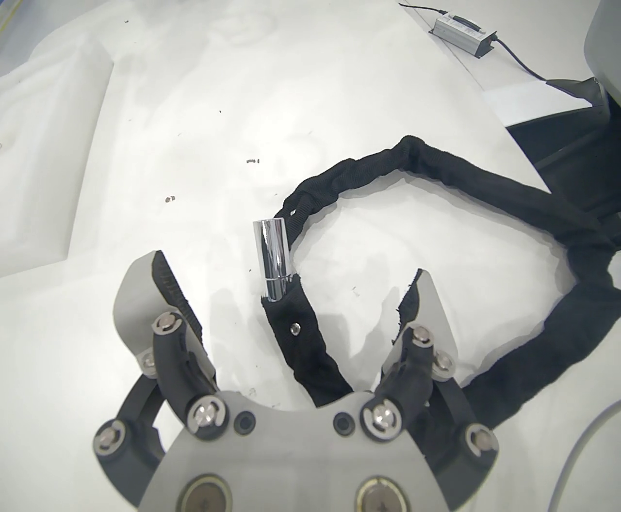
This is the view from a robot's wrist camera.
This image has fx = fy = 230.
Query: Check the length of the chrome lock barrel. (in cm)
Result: 4.3
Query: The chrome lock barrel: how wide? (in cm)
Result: 1.7
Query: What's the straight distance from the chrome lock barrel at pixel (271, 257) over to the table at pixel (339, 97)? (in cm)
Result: 18.2
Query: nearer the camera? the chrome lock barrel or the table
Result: chrome lock barrel
